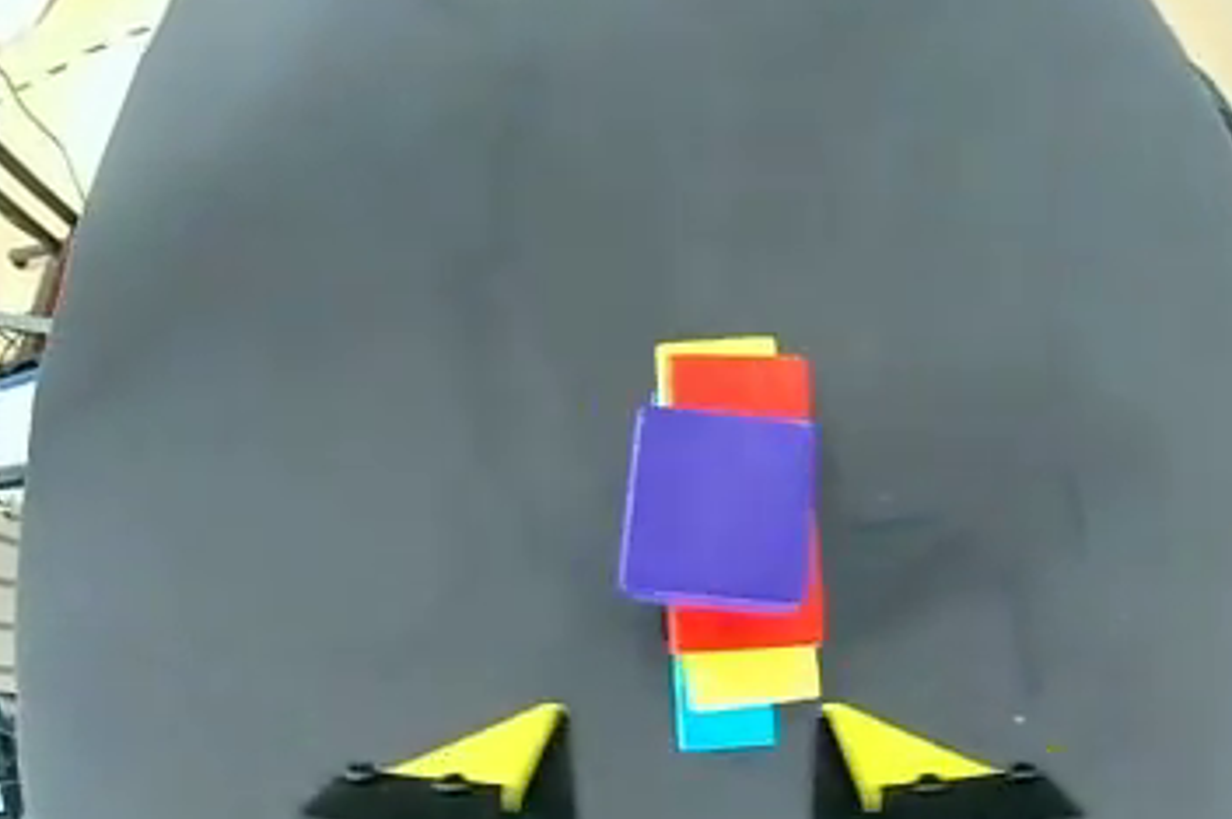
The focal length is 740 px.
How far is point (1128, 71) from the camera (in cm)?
33.9
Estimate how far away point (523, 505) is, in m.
0.261
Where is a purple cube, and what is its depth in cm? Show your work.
Pixel: (715, 481)
Opposite edges: (711, 605), (730, 413)
Size in pixels = √((730 - 711)² + (605 - 413)²) = 193 px
True size ≈ 3.7 cm
Depth = focal length × true size / size in pixels = 740 × 3.7 / 193 = 14.2 cm
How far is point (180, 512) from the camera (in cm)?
25.5
